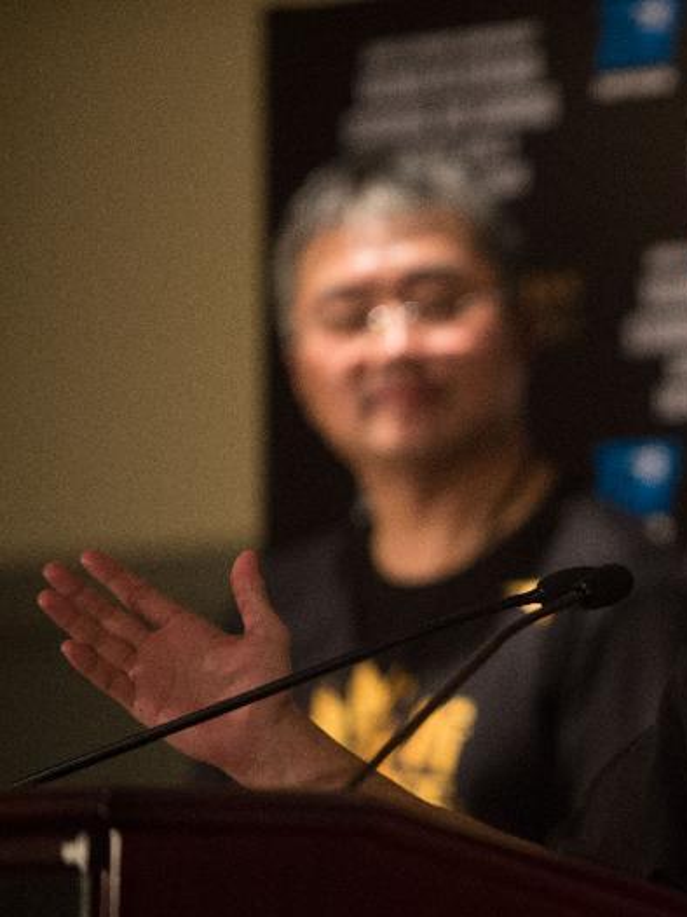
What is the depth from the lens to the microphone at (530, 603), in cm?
341.2
